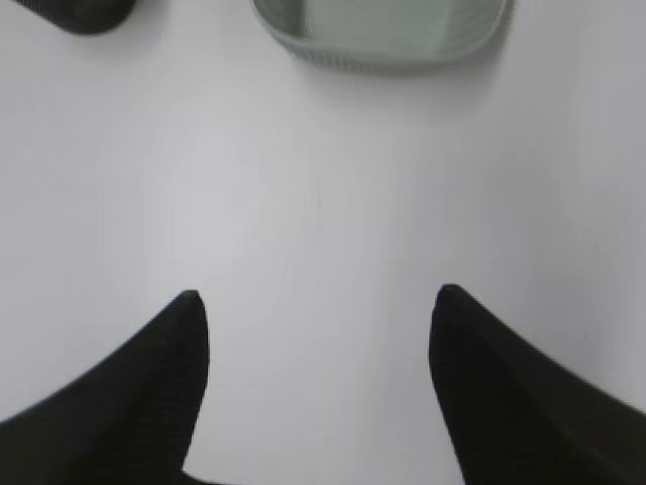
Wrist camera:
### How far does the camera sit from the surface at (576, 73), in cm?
Approx. 35.9 cm

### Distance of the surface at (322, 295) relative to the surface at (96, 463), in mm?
Approx. 314 mm

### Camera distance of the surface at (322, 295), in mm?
Approx. 376 mm

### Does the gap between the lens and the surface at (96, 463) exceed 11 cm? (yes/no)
No

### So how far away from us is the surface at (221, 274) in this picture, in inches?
Approx. 14.8 in

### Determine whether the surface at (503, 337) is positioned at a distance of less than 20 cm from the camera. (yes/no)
Yes

